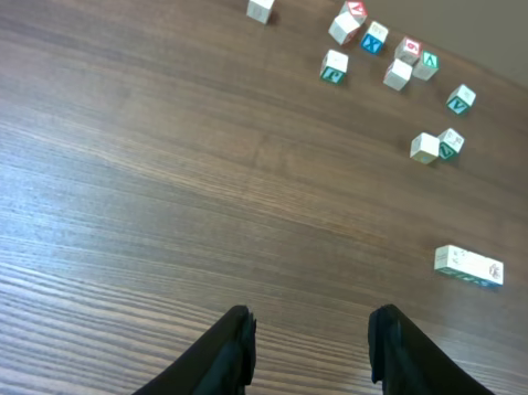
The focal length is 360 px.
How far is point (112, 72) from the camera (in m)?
0.421
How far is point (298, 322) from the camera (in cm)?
39.5
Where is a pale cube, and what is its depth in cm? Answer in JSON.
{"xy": [399, 71], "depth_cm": 54.2}
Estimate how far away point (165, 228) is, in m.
0.382
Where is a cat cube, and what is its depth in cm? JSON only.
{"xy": [333, 73], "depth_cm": 51.3}
